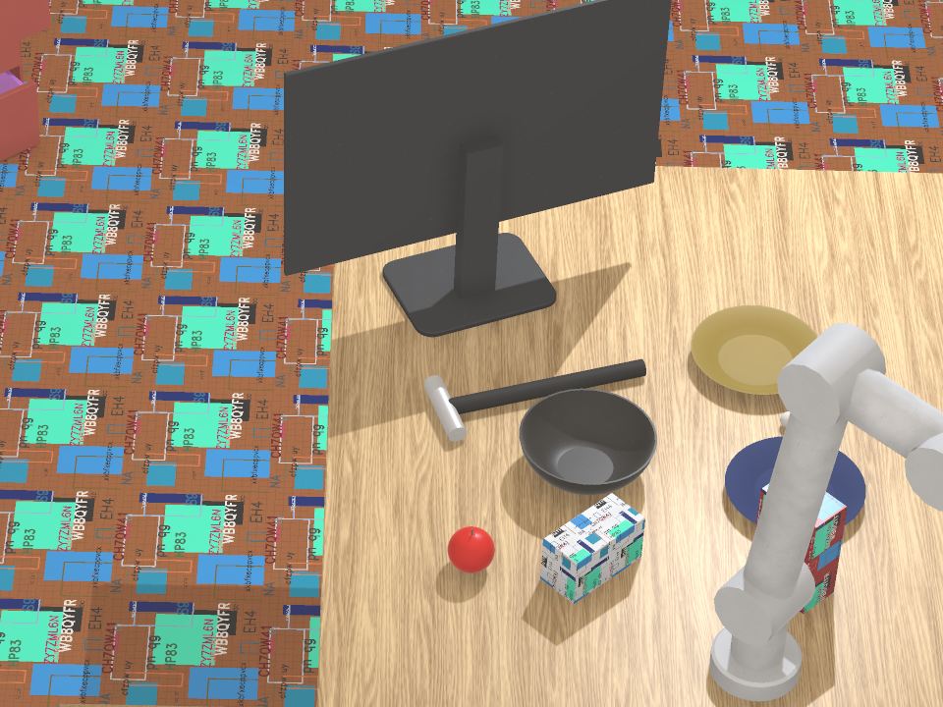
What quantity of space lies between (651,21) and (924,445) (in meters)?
1.016

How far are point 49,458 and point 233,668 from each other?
1.862 feet

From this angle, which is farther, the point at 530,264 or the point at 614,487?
the point at 530,264

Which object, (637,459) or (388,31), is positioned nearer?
(637,459)

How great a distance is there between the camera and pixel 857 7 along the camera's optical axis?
21.816 feet

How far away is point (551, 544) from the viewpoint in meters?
4.409

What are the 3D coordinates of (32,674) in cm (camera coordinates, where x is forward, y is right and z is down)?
(527.6, -68.8, 50.3)

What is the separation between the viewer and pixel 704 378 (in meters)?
4.769

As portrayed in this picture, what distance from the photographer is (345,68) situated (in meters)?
4.518

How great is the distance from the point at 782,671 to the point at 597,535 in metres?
0.307

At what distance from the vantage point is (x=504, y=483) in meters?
4.598

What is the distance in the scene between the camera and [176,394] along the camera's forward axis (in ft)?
18.889

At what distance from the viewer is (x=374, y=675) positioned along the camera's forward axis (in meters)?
4.331

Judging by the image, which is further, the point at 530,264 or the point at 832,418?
the point at 530,264

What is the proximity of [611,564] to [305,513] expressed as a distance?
119.9cm

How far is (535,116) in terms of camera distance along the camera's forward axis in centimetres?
472.1

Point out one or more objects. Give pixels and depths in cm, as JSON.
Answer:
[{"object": "monitor", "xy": [471, 150], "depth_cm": 468.2}, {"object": "hammer", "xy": [520, 393], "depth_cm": 470.1}]

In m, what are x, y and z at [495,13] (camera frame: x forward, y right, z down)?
(6.590, 0.047, -0.667)
